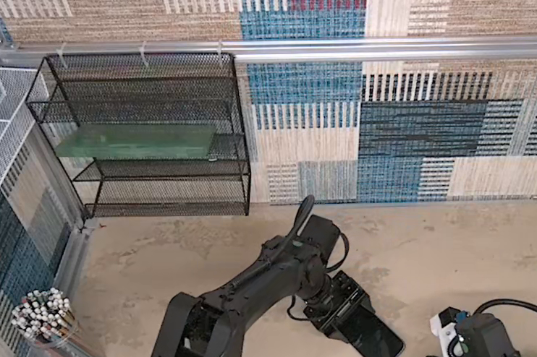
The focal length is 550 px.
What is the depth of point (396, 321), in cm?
105.0
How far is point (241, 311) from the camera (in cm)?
64.1
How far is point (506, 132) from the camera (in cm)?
114.0
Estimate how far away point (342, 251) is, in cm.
91.6
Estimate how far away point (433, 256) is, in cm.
115.4
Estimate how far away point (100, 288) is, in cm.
110.6
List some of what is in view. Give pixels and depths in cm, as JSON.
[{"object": "green board on shelf", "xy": [97, 141], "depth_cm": 99.6}, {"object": "black wire mesh shelf", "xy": [128, 129], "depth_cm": 108.5}]
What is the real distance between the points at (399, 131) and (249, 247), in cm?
39.7
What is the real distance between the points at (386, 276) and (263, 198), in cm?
34.4
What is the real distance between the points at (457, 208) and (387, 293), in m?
0.287
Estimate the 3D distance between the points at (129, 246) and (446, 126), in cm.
71.1
